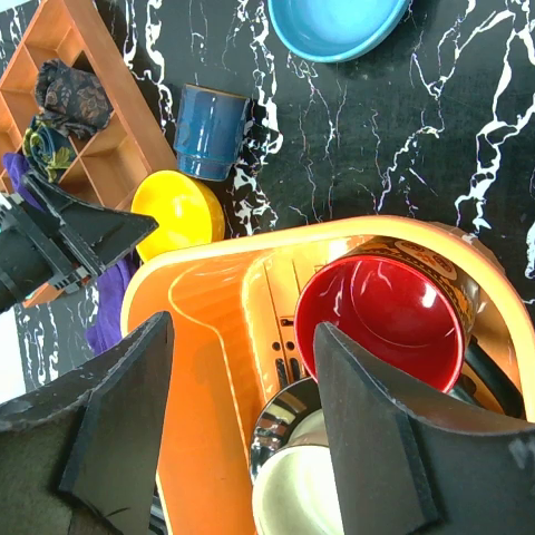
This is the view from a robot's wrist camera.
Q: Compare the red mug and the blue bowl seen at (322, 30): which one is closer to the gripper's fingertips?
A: red mug
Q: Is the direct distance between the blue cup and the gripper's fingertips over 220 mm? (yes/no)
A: Yes.
